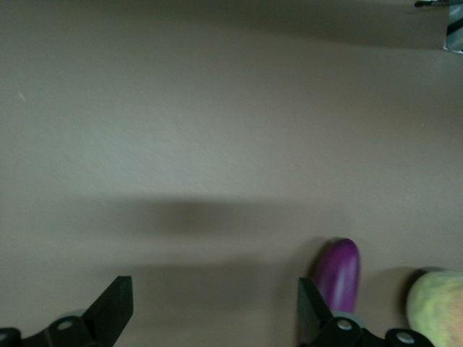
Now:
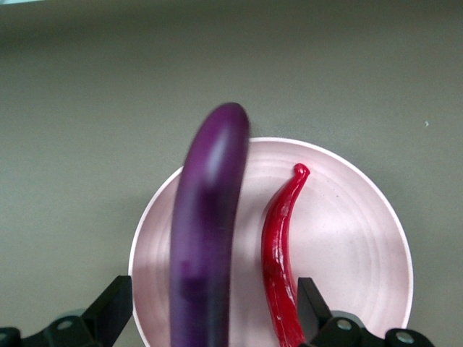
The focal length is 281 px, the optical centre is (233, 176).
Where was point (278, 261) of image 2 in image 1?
out of view
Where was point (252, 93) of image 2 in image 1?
out of view
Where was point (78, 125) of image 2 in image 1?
out of view
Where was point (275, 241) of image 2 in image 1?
out of view
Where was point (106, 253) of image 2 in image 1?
out of view
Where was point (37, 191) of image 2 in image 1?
out of view
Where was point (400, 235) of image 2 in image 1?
out of view
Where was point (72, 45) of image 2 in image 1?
out of view
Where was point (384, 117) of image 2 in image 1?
out of view
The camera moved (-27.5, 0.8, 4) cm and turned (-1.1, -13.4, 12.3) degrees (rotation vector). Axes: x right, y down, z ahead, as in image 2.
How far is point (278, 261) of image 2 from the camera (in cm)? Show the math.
Match in image 1: out of view, so can't triangulate
Depth by eye ≈ 20.9 cm
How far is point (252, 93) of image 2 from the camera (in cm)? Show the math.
Match in image 1: out of view, so can't triangulate
Depth by eye ≈ 23.0 cm
